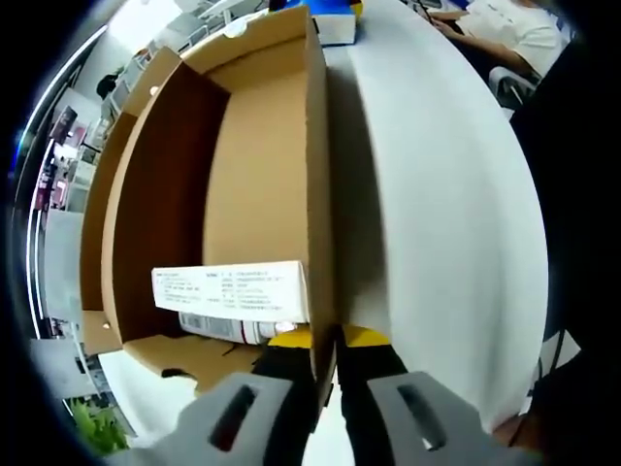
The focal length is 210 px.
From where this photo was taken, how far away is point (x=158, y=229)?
Its depth is about 0.149 m.
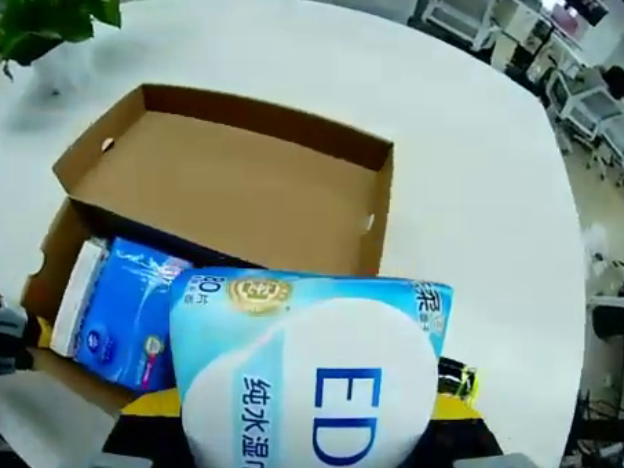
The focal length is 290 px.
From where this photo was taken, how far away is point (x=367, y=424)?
Its depth is about 0.066 m.
